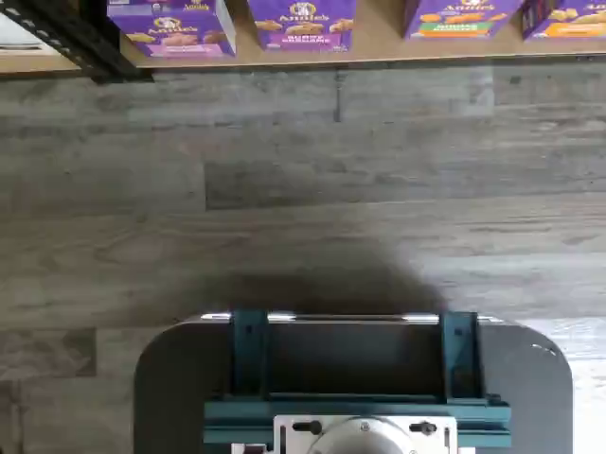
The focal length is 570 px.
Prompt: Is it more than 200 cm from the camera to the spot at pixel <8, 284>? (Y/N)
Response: N

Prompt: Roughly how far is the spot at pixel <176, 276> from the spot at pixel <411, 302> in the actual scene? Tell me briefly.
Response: They're about 41.0 cm apart.

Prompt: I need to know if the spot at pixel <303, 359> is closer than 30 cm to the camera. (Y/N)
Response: N

